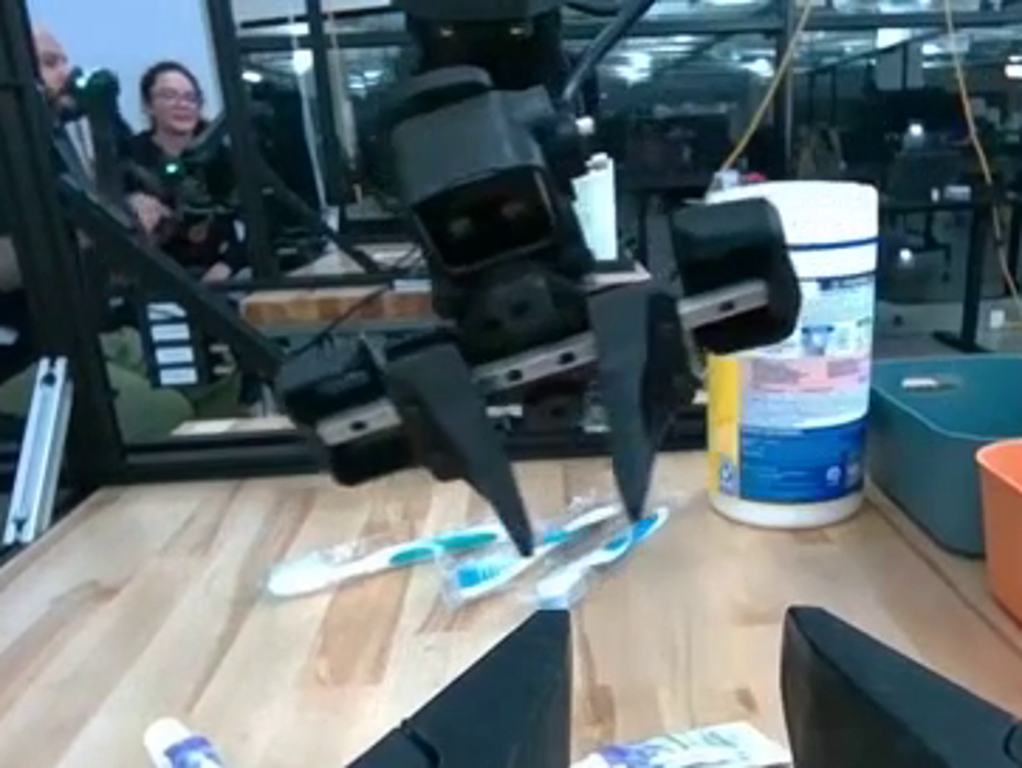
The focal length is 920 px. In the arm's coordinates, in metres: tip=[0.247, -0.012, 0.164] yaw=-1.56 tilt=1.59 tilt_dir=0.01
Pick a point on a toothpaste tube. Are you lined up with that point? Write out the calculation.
Toothpaste tube: at (670, 763)
Going straight down, the gripper lands: below the image
Error right in the image ≈ 0.001 m
Error up in the image ≈ 0.228 m
Image right, in the arm's axes = (cos(yaw), sin(yaw)) = (cos(-1.56), sin(-1.56)) = (0.011, -1.000)
Image up, in the arm's axes = (-sin(yaw), cos(yaw)) = (1.000, 0.011)
Move = error right × image right + error up × image up = 0.001 × (0.011, -1.000) + 0.228 × (1.000, 0.011) = (0.228, 0.002) m
Goal = tip + move = (0.247, -0.012) + (0.228, 0.002) = (0.475, -0.010) m
Distance to move = √(0.228² + 0.002²) = 0.228 m
Lined up (within 0.02 m)? 0.228 ≥ 0.02, so no
